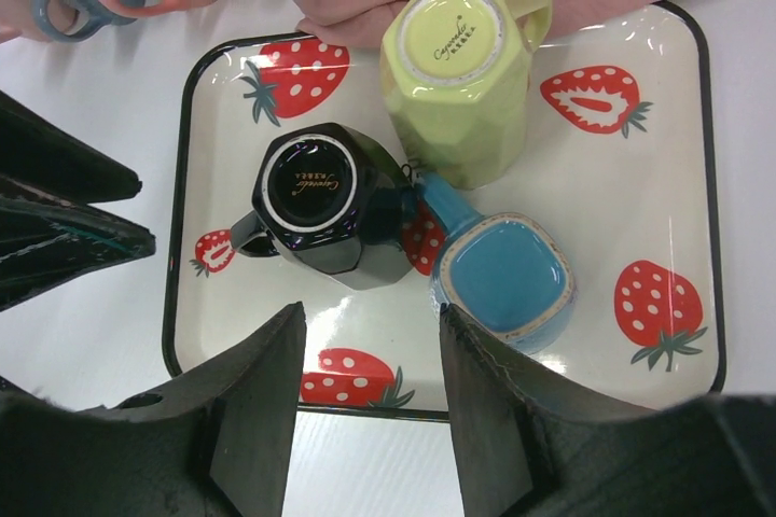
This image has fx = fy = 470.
### If the goal is to get the strawberry tray seen at (x=611, y=175) nearer the photo's vertical midline, should I tap its right or left side?
right

### To place a caption next to the blue mug seen at (x=503, y=275) inside the gap between the blue mug seen at (x=503, y=275) and the gripper, should it sit to the right or left of the blue mug seen at (x=503, y=275)?
left

